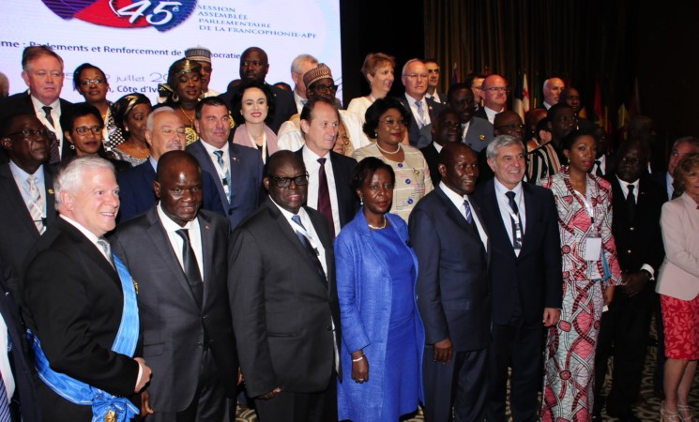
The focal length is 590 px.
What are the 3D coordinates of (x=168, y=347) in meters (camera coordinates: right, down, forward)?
(-0.79, 0.59, 2.56)

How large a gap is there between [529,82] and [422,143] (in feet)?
19.6

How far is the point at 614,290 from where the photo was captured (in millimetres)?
3879

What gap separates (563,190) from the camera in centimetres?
368

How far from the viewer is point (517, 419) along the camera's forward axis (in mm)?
3639

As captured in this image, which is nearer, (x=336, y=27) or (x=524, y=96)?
(x=336, y=27)

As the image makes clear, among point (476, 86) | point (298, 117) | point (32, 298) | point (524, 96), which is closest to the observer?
point (32, 298)

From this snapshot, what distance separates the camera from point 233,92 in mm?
4871

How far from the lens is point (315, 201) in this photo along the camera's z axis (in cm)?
374

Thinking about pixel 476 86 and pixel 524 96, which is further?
pixel 524 96

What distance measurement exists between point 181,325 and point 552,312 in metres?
2.20

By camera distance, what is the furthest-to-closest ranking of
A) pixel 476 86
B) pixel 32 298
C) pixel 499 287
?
pixel 476 86, pixel 499 287, pixel 32 298

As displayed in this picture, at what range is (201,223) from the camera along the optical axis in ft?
9.09

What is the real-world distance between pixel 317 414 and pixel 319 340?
42 centimetres

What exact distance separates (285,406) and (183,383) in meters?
0.58

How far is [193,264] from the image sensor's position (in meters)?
2.66

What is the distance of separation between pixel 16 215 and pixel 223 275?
46.1 inches

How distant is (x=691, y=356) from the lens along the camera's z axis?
3.76 m

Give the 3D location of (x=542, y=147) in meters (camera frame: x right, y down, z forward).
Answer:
(1.54, -0.51, 4.69)

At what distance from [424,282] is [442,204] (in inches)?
17.9

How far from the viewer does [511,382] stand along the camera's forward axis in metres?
3.65

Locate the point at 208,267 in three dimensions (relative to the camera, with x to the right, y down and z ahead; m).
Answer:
(-0.64, 0.26, 2.69)

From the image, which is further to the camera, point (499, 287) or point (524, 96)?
point (524, 96)
